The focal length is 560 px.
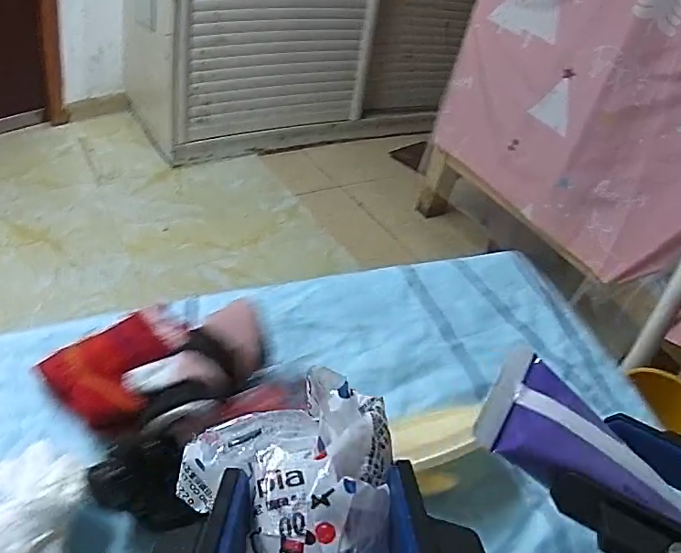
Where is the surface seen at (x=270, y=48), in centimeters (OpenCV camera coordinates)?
(-23.3, -79.3, 182.4)

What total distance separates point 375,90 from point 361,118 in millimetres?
136

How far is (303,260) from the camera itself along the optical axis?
1.615 m

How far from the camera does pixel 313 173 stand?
2.003m

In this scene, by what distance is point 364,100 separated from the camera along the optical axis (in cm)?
225.0

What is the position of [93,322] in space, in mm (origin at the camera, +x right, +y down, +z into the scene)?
(-142, 24, 301)

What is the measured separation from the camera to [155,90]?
184.5 cm

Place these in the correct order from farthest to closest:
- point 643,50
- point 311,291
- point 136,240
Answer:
point 136,240, point 643,50, point 311,291

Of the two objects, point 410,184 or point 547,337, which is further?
point 410,184

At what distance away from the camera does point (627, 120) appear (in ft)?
4.074

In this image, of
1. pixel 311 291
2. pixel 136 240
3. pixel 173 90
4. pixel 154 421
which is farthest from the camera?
pixel 173 90

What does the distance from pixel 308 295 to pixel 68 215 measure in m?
1.550

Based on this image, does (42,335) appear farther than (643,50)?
No

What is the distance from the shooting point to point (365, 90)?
2.152 meters

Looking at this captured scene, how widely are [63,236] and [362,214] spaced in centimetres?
95.2

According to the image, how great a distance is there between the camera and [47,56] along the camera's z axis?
75.14 inches

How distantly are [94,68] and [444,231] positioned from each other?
156.6cm

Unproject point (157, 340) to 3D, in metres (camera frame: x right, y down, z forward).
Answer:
(-0.090, 0.030, 0.266)

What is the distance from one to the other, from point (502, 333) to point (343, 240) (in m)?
1.377

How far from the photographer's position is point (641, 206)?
49.46 inches

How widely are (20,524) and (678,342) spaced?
4.436 ft

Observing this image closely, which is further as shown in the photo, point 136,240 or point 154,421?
point 136,240

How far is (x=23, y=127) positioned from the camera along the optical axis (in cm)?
204.7
